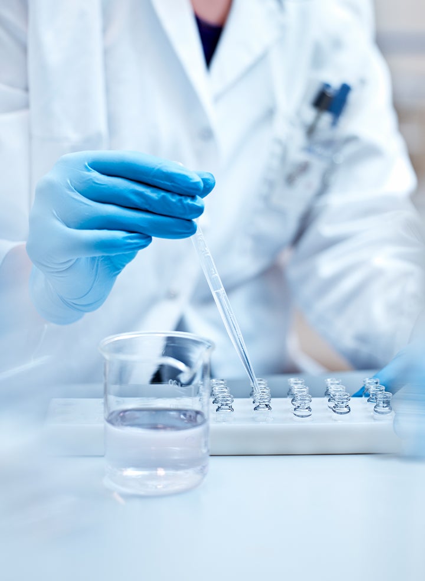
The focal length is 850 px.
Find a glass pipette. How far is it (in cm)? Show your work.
Position in the image: (223, 303)
Opposite edges: (198, 224), (257, 392)
Apparent size = √((257 - 198)² + (392 - 224)²) = 178 px
Real size ≈ 12.5 cm
Depth = focal length × real size / apparent size = 850 × 12.5 / 178 = 59.7 cm
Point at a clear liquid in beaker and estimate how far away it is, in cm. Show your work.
Position in the image: (156, 450)
Opposite edges: (105, 454), (208, 446)
Apparent size = √((208 - 105)² + (454 - 446)²) = 103 px
Real size ≈ 6.1 cm
Depth = focal length × real size / apparent size = 850 × 6.1 / 103 = 50.3 cm
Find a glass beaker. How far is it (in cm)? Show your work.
Position in the image: (156, 411)
Opposite edges: (154, 494), (158, 332)
Apparent size = √((158 - 154)² + (494 - 332)²) = 162 px
Real size ≈ 9.8 cm
Depth = focal length × real size / apparent size = 850 × 9.8 / 162 = 51.4 cm
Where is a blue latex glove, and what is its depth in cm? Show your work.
Position in the image: (103, 224)
Opposite edges: (30, 286), (175, 162)
Apparent size = √((175 - 30)² + (286 - 162)²) = 191 px
Real size ≈ 13.2 cm
Depth = focal length × real size / apparent size = 850 × 13.2 / 191 = 58.7 cm
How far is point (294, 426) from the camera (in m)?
0.562
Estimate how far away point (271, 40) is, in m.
0.833
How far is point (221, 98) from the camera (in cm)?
81.8
